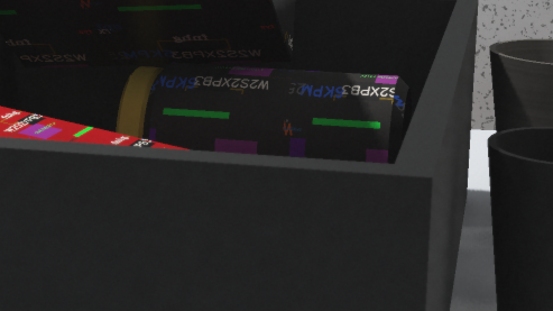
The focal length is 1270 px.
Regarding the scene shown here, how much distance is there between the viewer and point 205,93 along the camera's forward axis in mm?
683

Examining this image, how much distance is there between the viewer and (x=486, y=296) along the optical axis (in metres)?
0.604

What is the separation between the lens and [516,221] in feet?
1.710

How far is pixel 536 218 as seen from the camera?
0.514m

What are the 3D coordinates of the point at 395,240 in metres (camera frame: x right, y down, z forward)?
(0.034, 0.025, 0.367)

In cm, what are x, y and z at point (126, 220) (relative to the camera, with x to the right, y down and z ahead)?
(-4.4, 1.9, 38.1)

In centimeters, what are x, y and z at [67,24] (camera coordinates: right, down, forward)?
(-11.1, -7.0, 68.5)

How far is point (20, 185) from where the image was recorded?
0.385 m

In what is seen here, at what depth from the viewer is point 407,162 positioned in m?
0.377

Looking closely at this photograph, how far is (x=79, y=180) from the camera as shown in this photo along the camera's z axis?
15.00 inches

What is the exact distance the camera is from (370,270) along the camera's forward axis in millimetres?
371

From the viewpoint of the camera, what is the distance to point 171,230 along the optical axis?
1.245 ft
